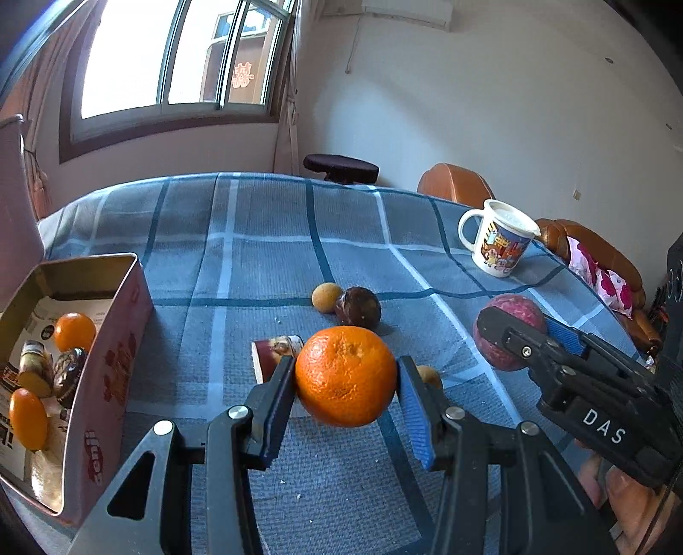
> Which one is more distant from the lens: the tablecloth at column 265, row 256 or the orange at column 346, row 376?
I think the tablecloth.
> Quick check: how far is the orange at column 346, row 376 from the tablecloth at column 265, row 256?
Looks like 20.6 cm.
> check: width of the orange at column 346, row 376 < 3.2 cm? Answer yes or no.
no
